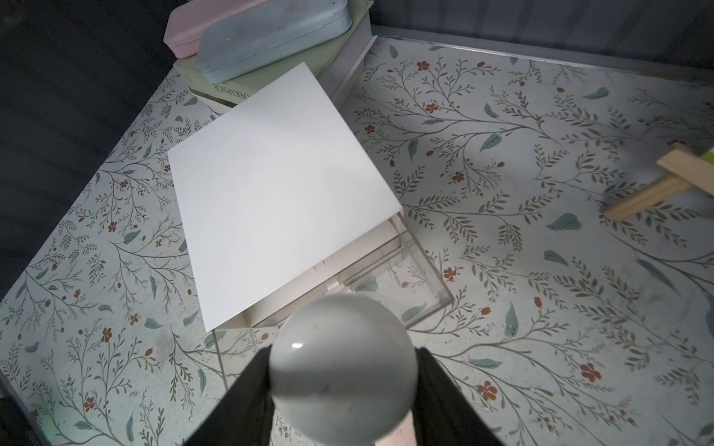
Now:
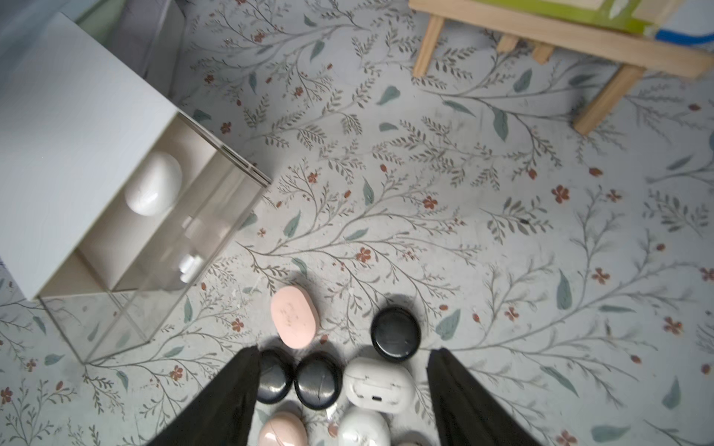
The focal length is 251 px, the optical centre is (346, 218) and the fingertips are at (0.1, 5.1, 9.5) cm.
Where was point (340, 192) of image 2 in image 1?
[478, 305]
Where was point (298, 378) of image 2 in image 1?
out of view
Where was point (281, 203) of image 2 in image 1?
[407, 284]
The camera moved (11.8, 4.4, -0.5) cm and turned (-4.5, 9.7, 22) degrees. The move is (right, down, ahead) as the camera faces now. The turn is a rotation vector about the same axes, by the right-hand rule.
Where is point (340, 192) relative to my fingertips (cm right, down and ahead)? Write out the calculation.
Match in image 1: (478, 305)
Lens distortion: small
Without the rotation = (478, 305) rotated by (4.5, -9.7, -22) degrees = (444, 236)
Parallax in x = 444 - 340 = 104 px
Pixels from centre = 444 - 346 = 98 px
Depth = (focal length · move right - pixels from centre · move ahead) / parallax = (251 · 11.8 - 98 · (-0.5)) / 104 = (2961.8 - (-49)) / 104 = 3010.8 / 104 = 29.0 cm
Right of the camera ≈ -0.6 cm
Down from the camera ≈ -2.8 cm
From the fingertips = (right, down, depth) - fingertips = (-0.6, -2.8, 29.0) - (0.1, 5.1, 9.5) = (-0.7, -7.9, 19.5) cm
Between the fingers? no
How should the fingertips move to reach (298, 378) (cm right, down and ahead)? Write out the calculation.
Match in image 1: out of view, so can't triangulate
Depth by eye ≈ 24.8 cm
Right of the camera ≈ -4.7 cm
Down from the camera ≈ 14.8 cm
From the fingertips = (right, down, depth) - fingertips = (-4.7, 14.8, 24.8) - (0.1, 5.1, 9.5) = (-4.8, 9.7, 15.3) cm
Between the fingers? no
